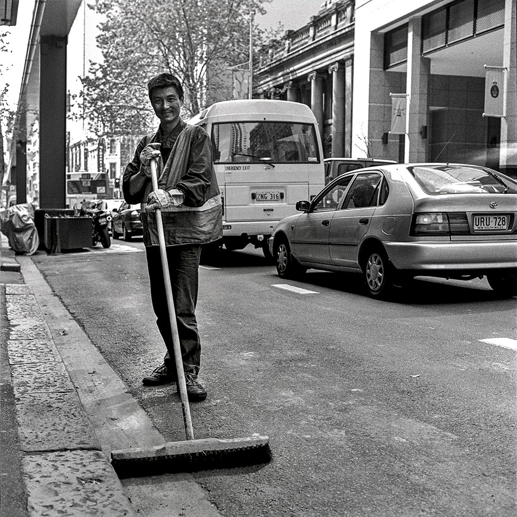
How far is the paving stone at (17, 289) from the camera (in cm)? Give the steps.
Edge pixels: (5, 289), (30, 289)
Real size ≈ 29.9 cm
Size in pixels = 30 - 5 = 25 px
Focal length ≈ 810 px
Distance = focal length · real size / size in pixels = 810 · 29.9 / 25 = 968.8 cm
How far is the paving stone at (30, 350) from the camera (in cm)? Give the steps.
Edge pixels: (7, 353), (56, 350)
Real size ≈ 35.1 cm
Size in pixels = √((56 - 7)² + (353 - 350)²) = 49 px
Distance = focal length · real size / size in pixels = 810 · 35.1 / 49 = 580.2 cm
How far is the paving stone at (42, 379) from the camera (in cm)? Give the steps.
Edge pixels: (11, 378), (68, 376)
Real size ≈ 34.7 cm
Size in pixels = √((68 - 11)² + (378 - 376)²) = 57 px
Distance = focal length · real size / size in pixels = 810 · 34.7 / 57 = 493.1 cm
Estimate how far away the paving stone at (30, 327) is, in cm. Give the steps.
Edge pixels: (10, 330), (49, 330)
Real size ≈ 32.7 cm
Size in pixels = 49 - 10 = 39 px
Distance = focal length · real size / size in pixels = 810 · 32.7 / 39 = 679.2 cm
